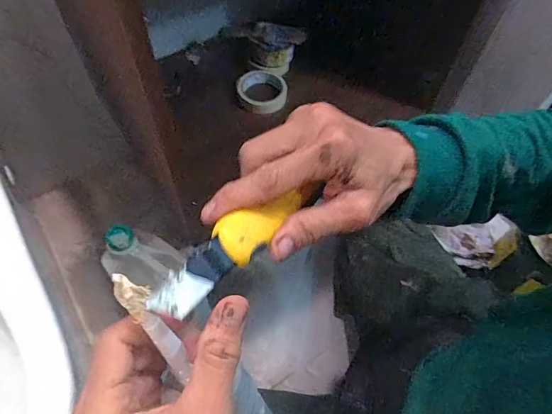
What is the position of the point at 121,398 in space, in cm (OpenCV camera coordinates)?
(-7.7, 9.6, 21.0)

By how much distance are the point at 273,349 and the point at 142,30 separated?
2.220 feet

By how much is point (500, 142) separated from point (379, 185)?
0.148 metres

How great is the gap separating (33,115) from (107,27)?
0.769 feet

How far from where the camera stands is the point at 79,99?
2.821 ft

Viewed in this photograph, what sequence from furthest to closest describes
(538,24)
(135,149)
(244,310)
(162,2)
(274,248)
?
1. (135,149)
2. (162,2)
3. (538,24)
4. (274,248)
5. (244,310)

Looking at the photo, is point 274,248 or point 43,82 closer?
point 274,248

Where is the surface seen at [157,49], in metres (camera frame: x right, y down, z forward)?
(-0.236, -0.314, 0.840)

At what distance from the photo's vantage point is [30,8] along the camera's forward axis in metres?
0.710

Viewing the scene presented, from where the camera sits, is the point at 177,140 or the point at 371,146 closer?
the point at 371,146

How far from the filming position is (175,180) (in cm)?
102.5

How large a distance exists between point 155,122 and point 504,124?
0.751 meters

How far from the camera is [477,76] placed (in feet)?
2.659

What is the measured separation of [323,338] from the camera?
0.885 metres

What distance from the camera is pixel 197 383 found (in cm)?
20.6

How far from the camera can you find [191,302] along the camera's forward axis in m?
0.217

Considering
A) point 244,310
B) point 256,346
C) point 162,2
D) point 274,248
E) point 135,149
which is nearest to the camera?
point 244,310

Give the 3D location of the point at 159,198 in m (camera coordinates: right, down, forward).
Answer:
(-0.286, -0.022, 1.035)

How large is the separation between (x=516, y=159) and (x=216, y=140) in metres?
0.721

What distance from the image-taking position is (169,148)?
3.224ft

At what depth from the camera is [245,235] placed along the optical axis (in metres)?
0.244

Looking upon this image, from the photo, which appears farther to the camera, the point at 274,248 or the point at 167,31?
the point at 167,31
